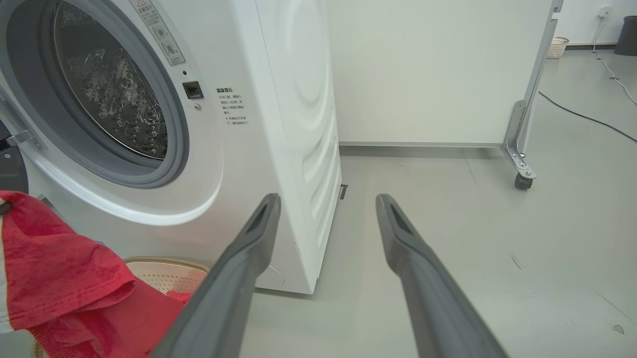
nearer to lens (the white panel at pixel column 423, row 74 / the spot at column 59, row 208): The spot at column 59, row 208.
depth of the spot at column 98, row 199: 482 mm.
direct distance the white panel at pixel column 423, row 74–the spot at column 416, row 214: 438 mm.
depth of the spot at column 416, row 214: 725 mm.
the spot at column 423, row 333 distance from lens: 60 mm.
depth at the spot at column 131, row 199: 473 mm.
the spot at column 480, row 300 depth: 500 mm.
